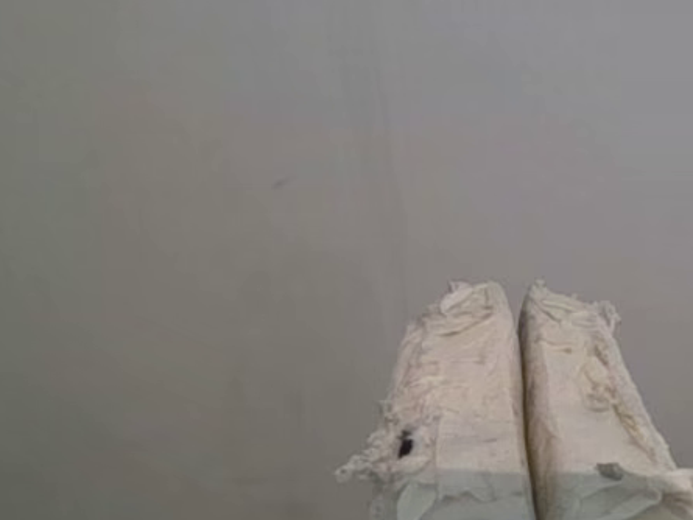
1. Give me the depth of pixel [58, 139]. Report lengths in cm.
About 53.9 centimetres.
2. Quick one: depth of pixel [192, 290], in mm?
I'd say 609 millimetres.
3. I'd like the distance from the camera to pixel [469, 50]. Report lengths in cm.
Pixel [469, 50] sits about 51.9 centimetres away.
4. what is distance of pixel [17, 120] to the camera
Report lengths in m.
0.530 metres from the camera.
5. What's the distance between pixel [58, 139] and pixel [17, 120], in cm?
They're about 2.1 centimetres apart.
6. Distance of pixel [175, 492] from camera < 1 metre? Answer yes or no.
yes
